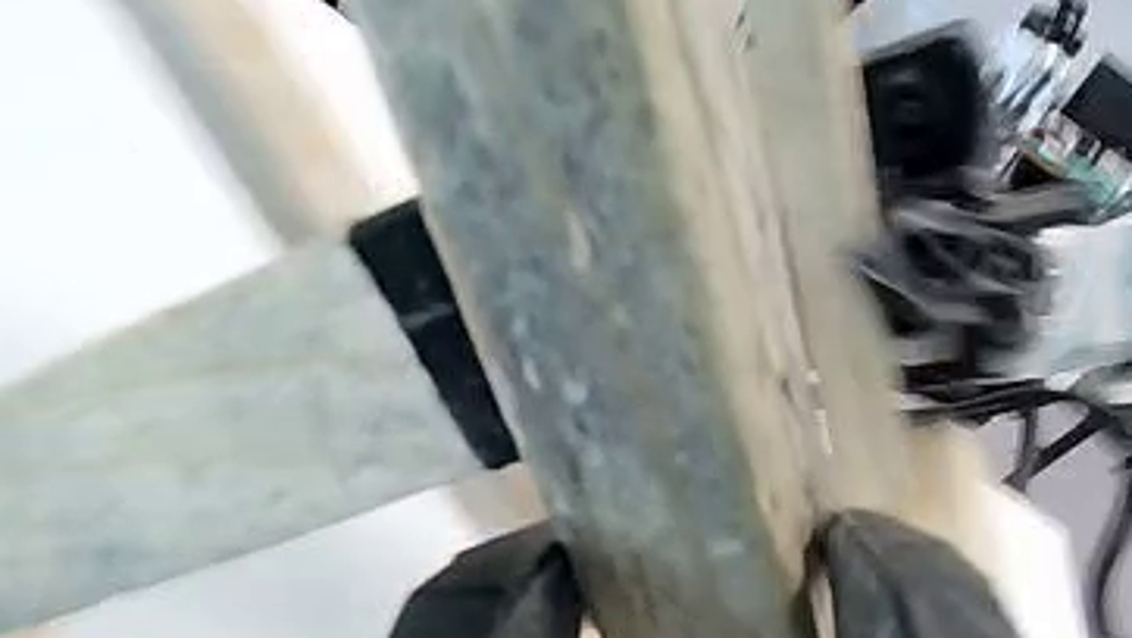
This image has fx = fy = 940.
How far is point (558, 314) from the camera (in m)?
0.078
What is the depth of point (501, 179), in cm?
7.5
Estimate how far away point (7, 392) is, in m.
0.111
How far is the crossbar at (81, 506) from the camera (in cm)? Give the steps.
Physical size ≈ 3.0 cm
Edge pixels: (34, 373), (112, 594)
Size in the image = sqrt((112 - 34)^2 + (594 - 373)^2) = 234 px
Distance = focal length * physical size / size in the image = 940 * 3.0 / 234 = 12.1 cm
